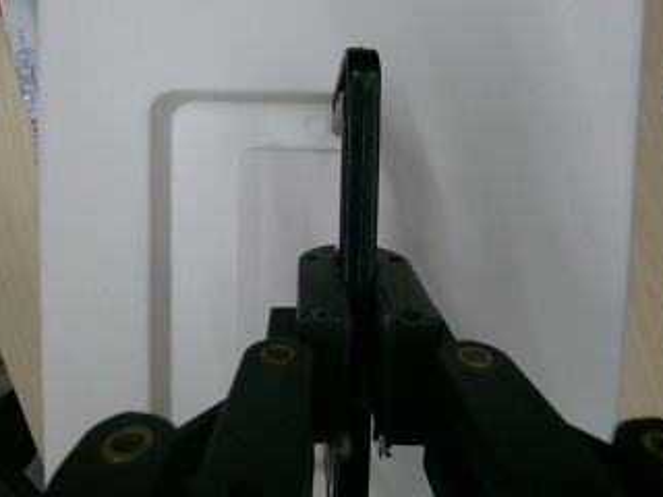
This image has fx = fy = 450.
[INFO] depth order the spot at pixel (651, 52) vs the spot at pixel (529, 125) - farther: spot at pixel (651, 52)
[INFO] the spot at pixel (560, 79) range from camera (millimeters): 170
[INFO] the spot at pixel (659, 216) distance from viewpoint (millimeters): 334
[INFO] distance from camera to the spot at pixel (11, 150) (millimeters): 278
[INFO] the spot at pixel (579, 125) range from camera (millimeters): 172
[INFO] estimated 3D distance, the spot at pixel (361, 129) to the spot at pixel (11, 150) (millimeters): 289
